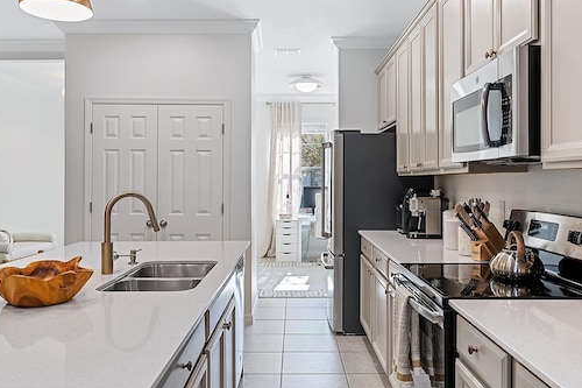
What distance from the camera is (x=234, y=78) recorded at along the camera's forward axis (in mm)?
4628

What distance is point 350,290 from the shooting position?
4.35 m

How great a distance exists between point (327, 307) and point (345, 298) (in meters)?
0.93

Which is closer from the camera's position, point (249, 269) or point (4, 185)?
point (249, 269)

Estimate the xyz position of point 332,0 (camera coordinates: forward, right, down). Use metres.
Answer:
(3.92, 0.33, -1.52)

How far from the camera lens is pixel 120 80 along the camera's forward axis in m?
4.64

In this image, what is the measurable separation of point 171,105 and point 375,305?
8.41 feet

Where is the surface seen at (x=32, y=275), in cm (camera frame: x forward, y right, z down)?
(194, -99, 31)

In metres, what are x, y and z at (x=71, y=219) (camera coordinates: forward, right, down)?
(4.67, -2.02, 0.23)

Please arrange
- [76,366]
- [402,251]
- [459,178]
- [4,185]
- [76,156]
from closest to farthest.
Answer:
[76,366] → [402,251] → [459,178] → [76,156] → [4,185]

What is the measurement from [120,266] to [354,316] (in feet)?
7.97

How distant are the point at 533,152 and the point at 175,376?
1.45 meters

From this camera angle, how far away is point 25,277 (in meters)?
1.64

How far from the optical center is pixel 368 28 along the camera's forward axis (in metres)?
4.65

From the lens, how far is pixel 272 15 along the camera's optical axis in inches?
170

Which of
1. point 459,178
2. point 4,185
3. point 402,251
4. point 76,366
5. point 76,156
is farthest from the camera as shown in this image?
point 4,185

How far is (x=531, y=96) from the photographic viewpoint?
184cm

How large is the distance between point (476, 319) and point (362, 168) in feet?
9.00

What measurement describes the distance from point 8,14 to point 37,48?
34.4 inches

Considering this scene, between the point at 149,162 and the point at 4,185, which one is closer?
the point at 149,162

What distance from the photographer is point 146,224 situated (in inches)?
183

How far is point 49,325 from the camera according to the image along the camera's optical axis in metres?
1.48

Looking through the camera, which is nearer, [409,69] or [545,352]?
[545,352]
